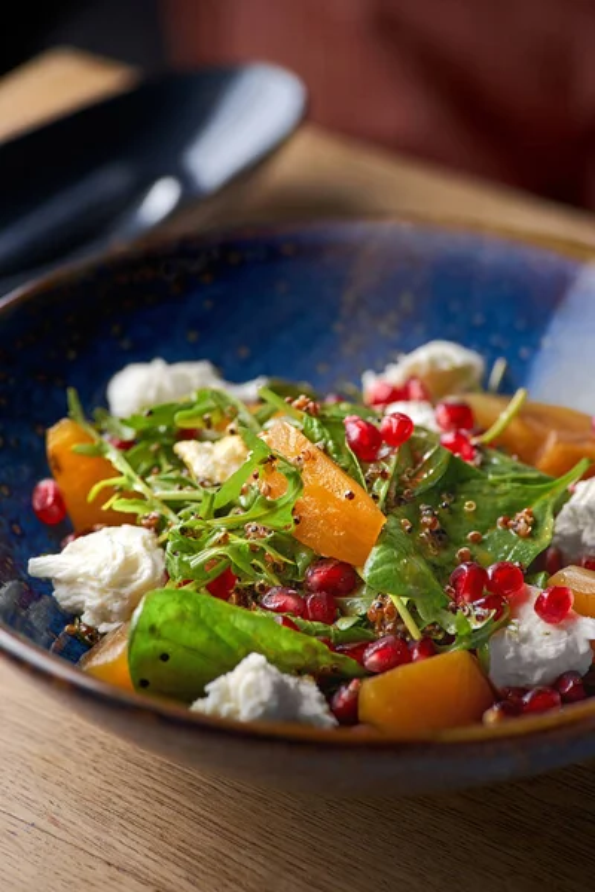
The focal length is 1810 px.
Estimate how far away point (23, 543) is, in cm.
45.1
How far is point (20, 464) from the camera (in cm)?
47.0
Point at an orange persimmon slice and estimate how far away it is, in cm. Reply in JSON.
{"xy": [326, 500], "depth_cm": 41.2}
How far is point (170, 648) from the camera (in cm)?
38.4
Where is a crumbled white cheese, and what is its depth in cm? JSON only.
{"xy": [168, 385], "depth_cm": 48.8}
